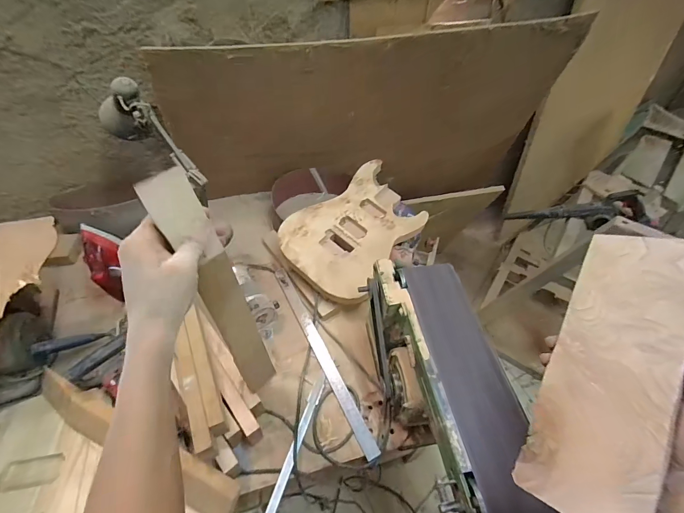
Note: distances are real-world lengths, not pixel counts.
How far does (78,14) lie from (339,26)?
67.6 centimetres

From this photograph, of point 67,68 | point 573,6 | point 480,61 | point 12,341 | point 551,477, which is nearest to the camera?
point 551,477

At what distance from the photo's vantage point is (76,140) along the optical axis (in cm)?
101.0

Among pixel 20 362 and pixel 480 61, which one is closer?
pixel 20 362

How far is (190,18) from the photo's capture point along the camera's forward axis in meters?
0.903

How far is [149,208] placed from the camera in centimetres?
31.8

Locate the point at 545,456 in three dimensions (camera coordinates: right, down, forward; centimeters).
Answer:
(20.3, 20.0, 33.7)

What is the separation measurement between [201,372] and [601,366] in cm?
63.4

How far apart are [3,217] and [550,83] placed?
1.889 meters

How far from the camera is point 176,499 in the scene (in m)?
0.303

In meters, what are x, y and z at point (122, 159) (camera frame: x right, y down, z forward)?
(-0.723, -0.318, 1.110)

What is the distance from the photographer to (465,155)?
1.525 meters

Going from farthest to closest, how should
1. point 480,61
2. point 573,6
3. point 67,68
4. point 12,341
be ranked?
point 573,6
point 480,61
point 67,68
point 12,341

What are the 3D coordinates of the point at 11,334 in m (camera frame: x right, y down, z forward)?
(-0.674, 0.160, 0.690)

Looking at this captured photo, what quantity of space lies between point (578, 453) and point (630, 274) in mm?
192

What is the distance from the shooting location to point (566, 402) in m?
0.352

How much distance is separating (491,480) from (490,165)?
140.8 cm

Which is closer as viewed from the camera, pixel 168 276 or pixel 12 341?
pixel 168 276

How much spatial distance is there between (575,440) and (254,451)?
572 millimetres

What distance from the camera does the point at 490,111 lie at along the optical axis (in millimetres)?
1345

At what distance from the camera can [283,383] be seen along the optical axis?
0.757 metres

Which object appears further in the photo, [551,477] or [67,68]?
[67,68]

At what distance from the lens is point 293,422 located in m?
0.716
